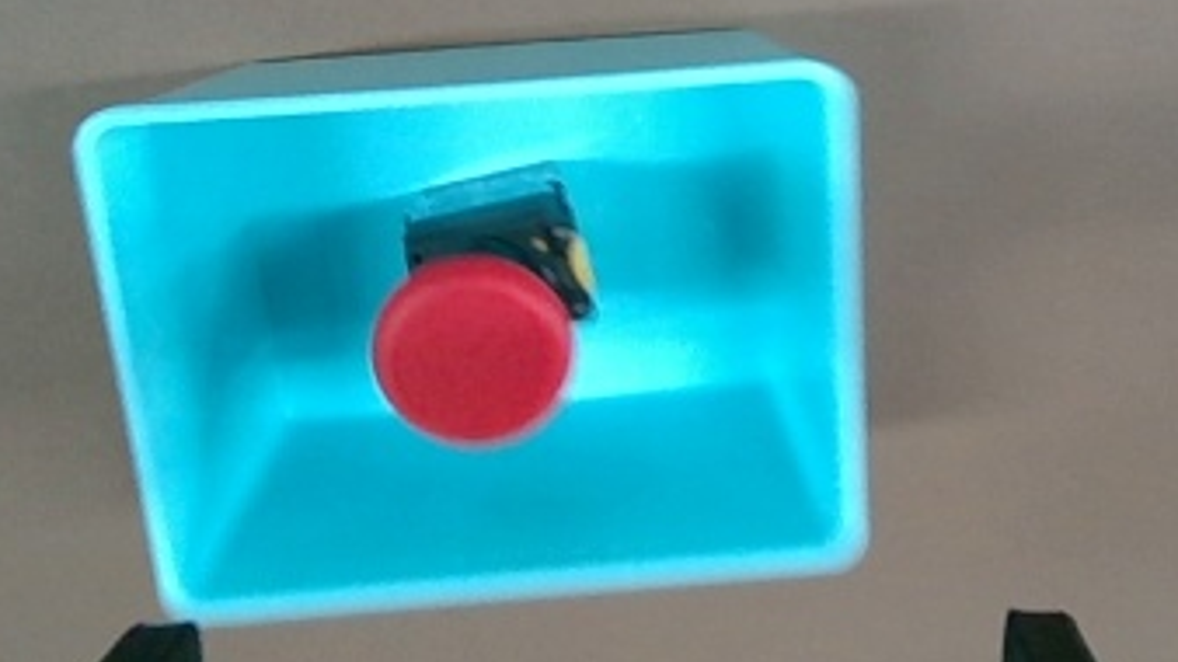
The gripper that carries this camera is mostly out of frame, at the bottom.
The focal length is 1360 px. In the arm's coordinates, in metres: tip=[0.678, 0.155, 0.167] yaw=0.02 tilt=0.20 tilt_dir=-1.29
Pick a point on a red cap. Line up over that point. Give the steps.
Red cap: pixel (472, 336)
Spot straight below the gripper: (617, 201)
Error right in the image ≈ -0.027 m
Error up in the image ≈ 0.001 m
Image right, in the arm's axes = (cos(yaw), sin(yaw)) = (cos(0.02), sin(0.02)) = (1.000, 0.020)
Image up, in the arm's axes = (-sin(yaw), cos(yaw)) = (-0.020, 1.000)
Move = error right × image right + error up × image up = -0.027 × (1.000, 0.020) + 0.001 × (-0.020, 1.000) = (-0.027, 0.000) m
Target = tip + move = (0.678, 0.155) + (-0.027, 0.000) = (0.651, 0.155) m
Length of the move = √((-0.027)² + 0.000²) = 0.027 m
Lined up before the move (within 0.02 m)? 0.027 ≥ 0.02, so no
